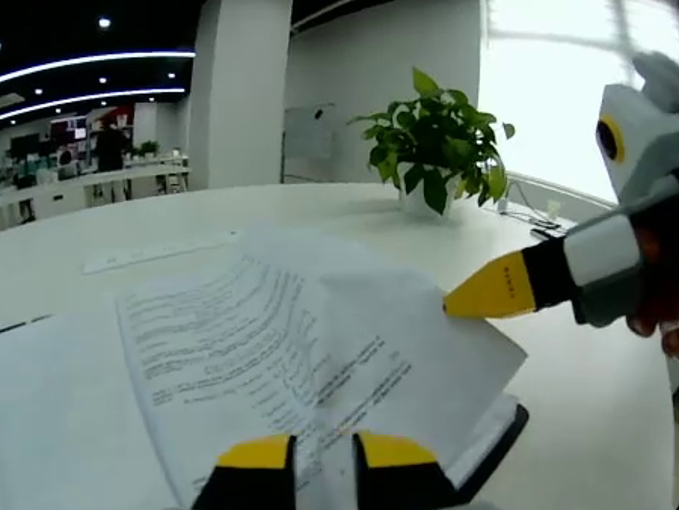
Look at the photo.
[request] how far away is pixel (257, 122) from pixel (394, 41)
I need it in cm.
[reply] Roughly 154cm in a straight line.
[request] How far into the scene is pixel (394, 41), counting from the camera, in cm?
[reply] I'd estimate 254cm.
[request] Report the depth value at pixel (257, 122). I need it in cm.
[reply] It's about 265cm away.
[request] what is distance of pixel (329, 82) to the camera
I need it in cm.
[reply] 320cm.
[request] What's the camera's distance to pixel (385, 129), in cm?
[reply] The camera is 77cm from pixel (385, 129).
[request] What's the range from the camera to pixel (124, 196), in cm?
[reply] Somewhere near 370cm.
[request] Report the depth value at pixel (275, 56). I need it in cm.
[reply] Somewhere near 250cm.
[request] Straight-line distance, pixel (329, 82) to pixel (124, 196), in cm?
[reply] They're about 313cm apart.
